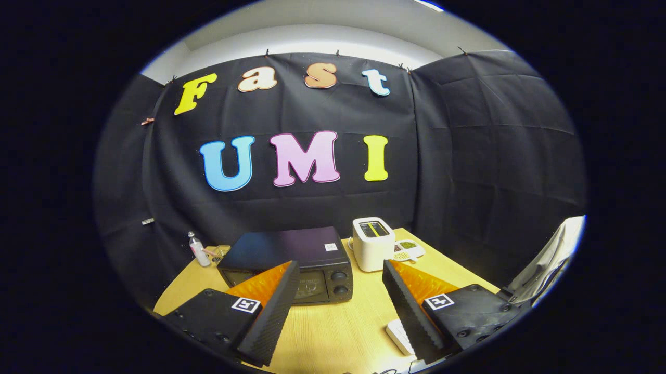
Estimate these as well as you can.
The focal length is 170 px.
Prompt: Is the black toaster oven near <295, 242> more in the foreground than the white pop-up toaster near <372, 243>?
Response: yes

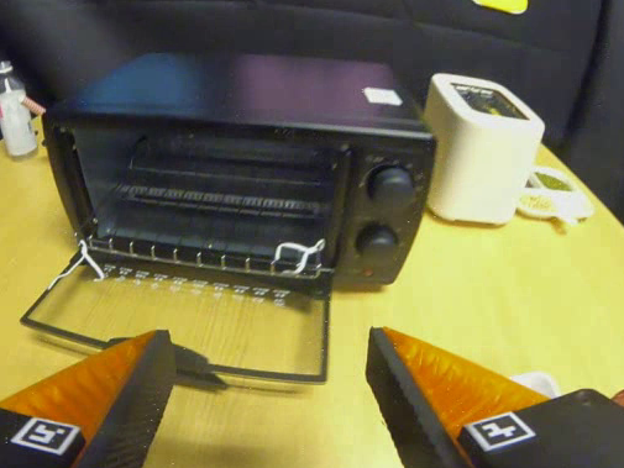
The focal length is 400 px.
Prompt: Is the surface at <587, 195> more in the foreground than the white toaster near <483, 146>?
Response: no

